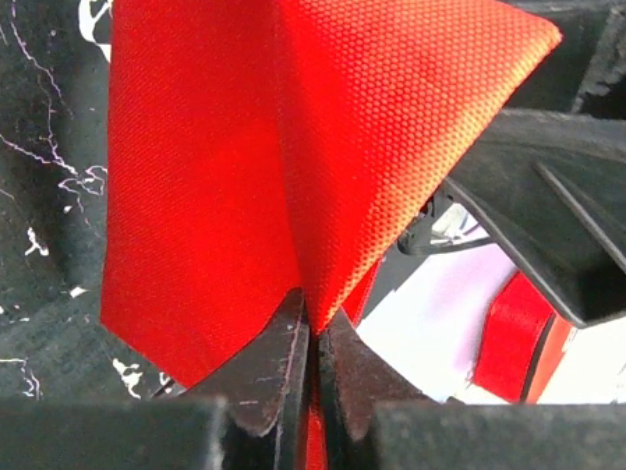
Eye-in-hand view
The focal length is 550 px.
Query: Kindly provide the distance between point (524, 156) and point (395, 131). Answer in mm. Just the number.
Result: 50
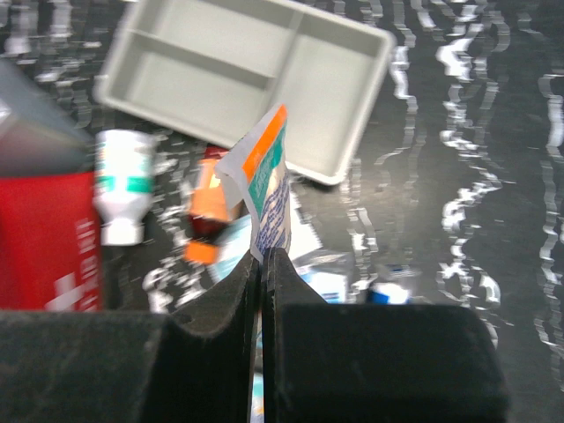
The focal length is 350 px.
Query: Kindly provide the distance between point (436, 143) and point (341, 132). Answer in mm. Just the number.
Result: 90
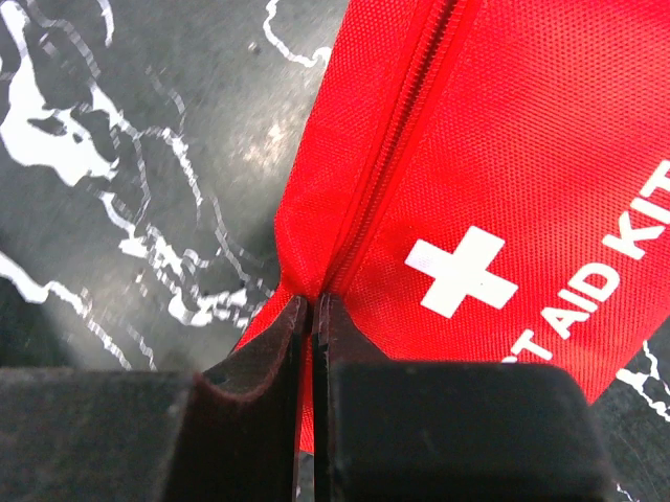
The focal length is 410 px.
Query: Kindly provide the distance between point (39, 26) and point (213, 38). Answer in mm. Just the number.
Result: 55
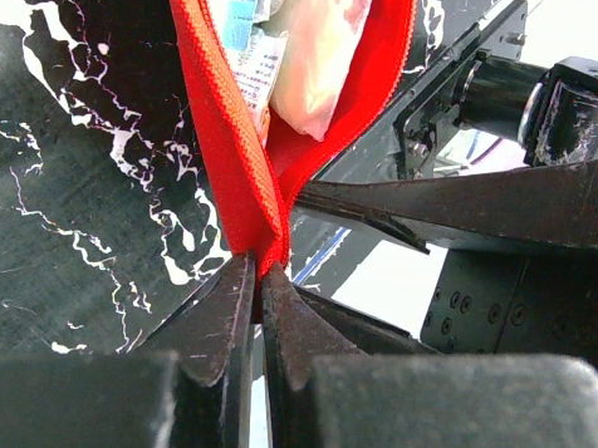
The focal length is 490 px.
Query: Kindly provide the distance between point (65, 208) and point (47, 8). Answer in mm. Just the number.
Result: 78
